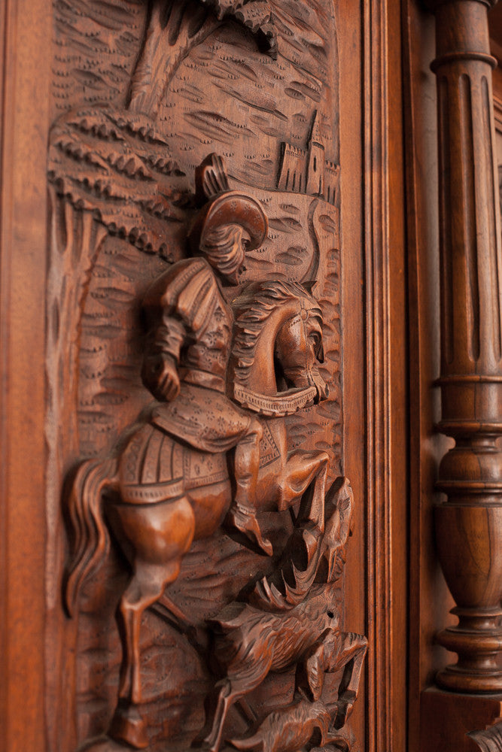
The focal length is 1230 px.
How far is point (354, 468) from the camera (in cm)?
81.8
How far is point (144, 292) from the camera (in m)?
0.653
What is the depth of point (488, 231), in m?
0.896
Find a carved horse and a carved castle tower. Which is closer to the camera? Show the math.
Carved horse: at (196, 492), depth ~ 65.0 cm
Carved castle tower: at (308, 168), depth ~ 77.1 cm
Compare the depths: 65.0 < 77.1
Closer: carved horse
